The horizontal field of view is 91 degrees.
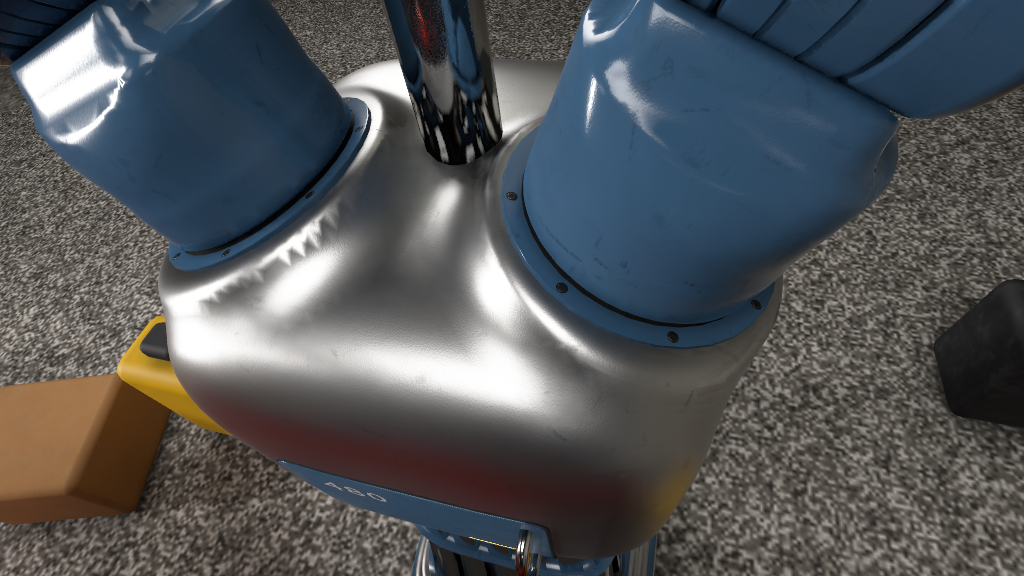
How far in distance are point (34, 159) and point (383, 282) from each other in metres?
2.997

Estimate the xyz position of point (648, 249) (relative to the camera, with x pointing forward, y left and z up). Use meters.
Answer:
(0.196, -0.053, 0.015)

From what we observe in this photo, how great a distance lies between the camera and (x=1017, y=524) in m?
1.064

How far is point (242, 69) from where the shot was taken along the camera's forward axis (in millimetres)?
244

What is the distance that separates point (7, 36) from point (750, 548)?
1.330 m

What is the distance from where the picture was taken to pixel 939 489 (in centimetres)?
111.9

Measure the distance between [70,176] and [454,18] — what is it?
2.743 metres

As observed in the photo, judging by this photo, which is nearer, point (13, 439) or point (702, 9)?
point (702, 9)

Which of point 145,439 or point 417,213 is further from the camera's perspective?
point 145,439

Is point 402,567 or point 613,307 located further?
point 402,567

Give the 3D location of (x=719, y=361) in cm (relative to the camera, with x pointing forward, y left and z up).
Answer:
(23.6, -9.8, -3.5)

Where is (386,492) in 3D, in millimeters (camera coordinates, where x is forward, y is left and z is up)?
(308, 77, -126)

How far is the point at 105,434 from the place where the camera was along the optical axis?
3.971 feet

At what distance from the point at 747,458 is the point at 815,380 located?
29.4 cm

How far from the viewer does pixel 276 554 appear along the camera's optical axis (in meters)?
1.186

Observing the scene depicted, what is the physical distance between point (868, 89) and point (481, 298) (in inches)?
6.64

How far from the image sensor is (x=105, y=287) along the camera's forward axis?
176.7 cm

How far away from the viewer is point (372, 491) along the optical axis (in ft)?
1.043

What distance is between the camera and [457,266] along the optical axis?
0.260 metres

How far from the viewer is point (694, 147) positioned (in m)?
0.172

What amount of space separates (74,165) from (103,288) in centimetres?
193.5

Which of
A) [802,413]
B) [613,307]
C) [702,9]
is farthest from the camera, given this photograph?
[802,413]

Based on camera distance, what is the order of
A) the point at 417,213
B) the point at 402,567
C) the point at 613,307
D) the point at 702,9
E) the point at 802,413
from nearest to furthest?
the point at 702,9, the point at 613,307, the point at 417,213, the point at 402,567, the point at 802,413
